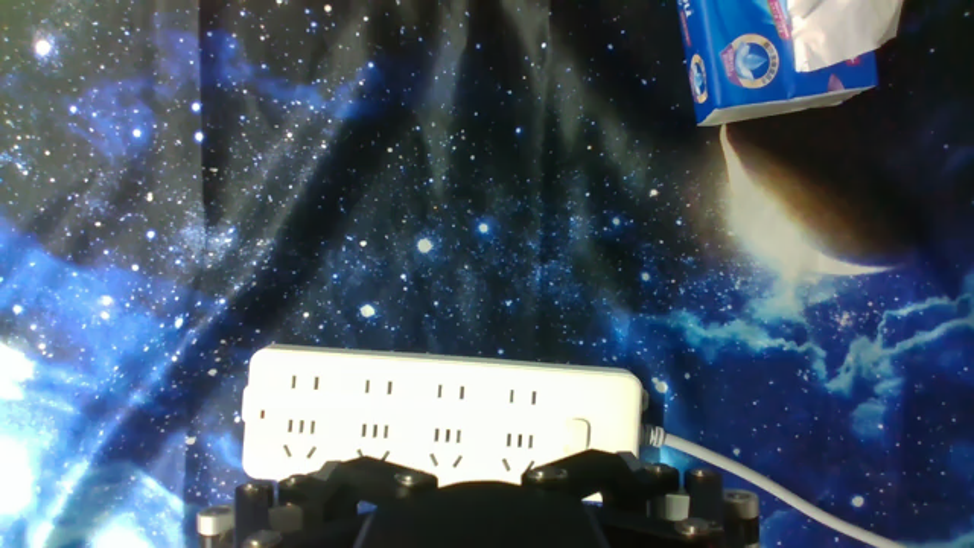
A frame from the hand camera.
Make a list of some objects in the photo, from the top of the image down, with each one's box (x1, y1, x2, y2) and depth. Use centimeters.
blue tissue pack: [677, 0, 878, 126], 37.3 cm
white power strip: [242, 346, 648, 487], 38.4 cm

